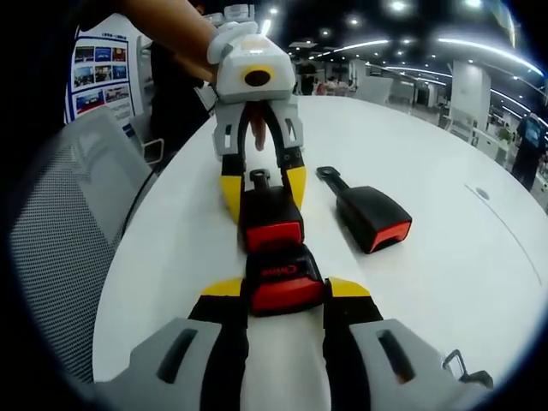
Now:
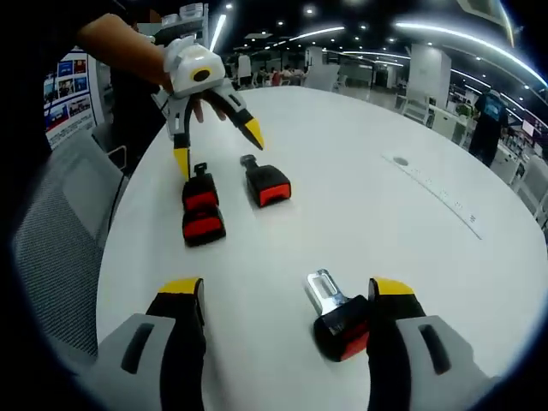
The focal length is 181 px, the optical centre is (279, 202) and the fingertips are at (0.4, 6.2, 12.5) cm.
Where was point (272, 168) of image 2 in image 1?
[381, 194]
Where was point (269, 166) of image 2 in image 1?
[373, 190]
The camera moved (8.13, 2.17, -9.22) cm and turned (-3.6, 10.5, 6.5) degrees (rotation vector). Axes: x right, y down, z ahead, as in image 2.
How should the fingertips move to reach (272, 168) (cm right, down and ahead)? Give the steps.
In image 1: (381, 194)
Lens distortion: too large to triangulate
Depth ≈ 27.3 cm
Right of the camera = (x - centre x) * depth / focal length = (272 - 279) * 27.3 / 181 = -1.1 cm
Down from the camera = (y - centre y) * depth / focal length = (168 - 202) * 27.3 / 181 = -5.1 cm
Offset = (right, down, depth) - fingertips = (-1.1, -5.1, 27.3) - (0.4, 6.2, 12.5) = (-1.5, -11.3, 14.8) cm
Between the fingers? no
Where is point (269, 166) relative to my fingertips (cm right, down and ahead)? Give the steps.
In image 1: (373, 190)
Lens distortion: too large to triangulate
Depth ≈ 28.1 cm
Right of the camera = (x - centre x) * depth / focal length = (269 - 279) * 28.1 / 181 = -1.6 cm
Down from the camera = (y - centre y) * depth / focal length = (166 - 202) * 28.1 / 181 = -5.6 cm
Offset = (right, down, depth) - fingertips = (-1.6, -5.6, 28.1) - (0.4, 6.2, 12.5) = (-2.0, -11.8, 15.6) cm
Between the fingers? no
